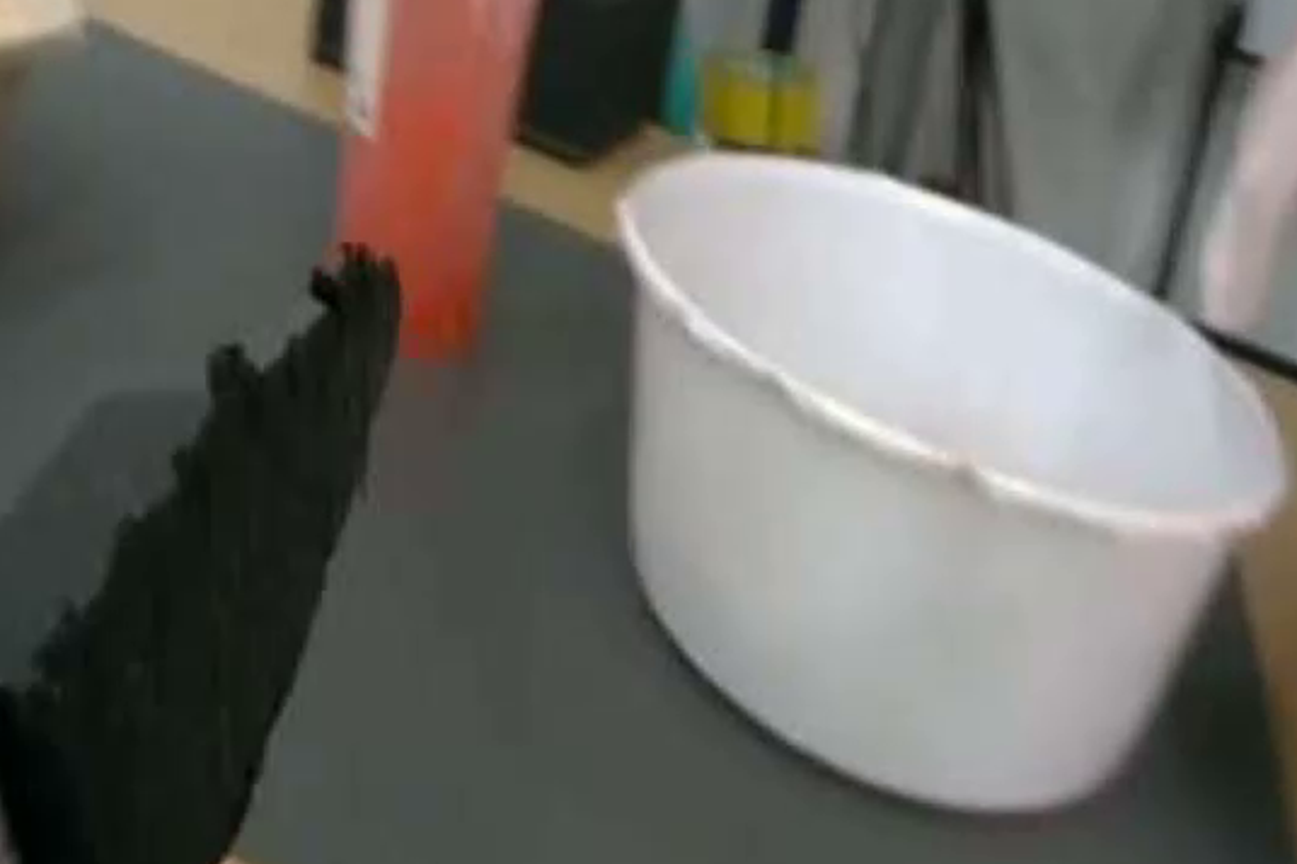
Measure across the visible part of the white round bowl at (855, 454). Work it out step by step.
Physical size ≈ 18.5 cm
Edges: (633, 323), (1185, 650)
Size in pixels = sqrt((1185 - 633)^2 + (650 - 323)^2) = 642 px
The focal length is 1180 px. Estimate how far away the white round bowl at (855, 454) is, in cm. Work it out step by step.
Distance = focal length * physical size / size in pixels = 1180 * 18.5 / 642 = 34.0 cm
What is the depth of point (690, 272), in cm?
45.6
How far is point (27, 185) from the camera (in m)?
0.515
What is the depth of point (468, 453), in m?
0.441
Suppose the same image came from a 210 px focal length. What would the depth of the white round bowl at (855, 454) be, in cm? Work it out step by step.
Distance = focal length * physical size / size in pixels = 210 * 18.5 / 642 = 6.1 cm
